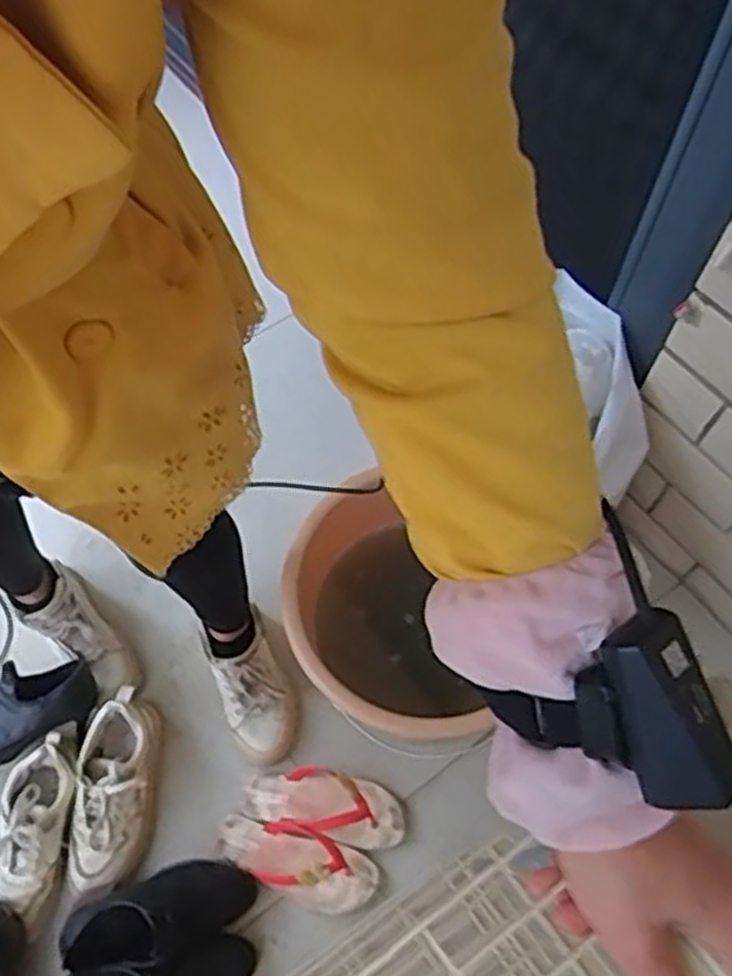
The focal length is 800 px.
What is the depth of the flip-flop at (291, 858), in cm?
110.2
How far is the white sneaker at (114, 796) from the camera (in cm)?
113.4
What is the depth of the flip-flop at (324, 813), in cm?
113.4
